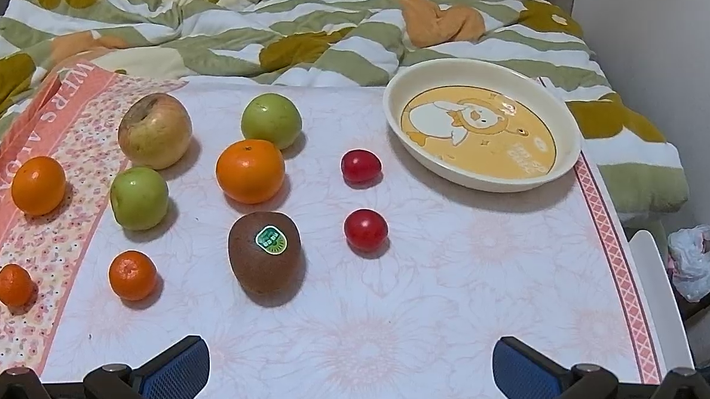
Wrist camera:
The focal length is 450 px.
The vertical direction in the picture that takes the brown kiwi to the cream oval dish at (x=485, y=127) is up.
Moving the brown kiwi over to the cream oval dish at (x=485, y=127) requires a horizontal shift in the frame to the right.
